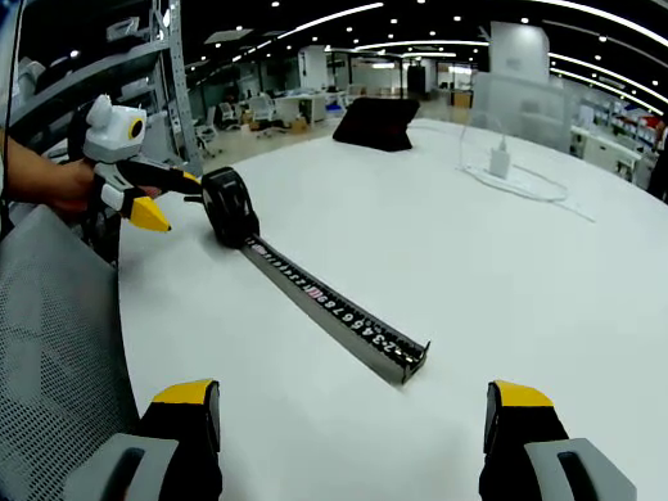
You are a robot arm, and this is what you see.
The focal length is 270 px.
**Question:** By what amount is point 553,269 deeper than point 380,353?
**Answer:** 5.1 cm

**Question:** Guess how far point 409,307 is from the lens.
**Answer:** 20.7 cm

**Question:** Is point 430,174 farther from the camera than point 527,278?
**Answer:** Yep

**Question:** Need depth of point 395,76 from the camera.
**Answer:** 480.6 cm

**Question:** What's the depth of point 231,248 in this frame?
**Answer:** 29.9 cm

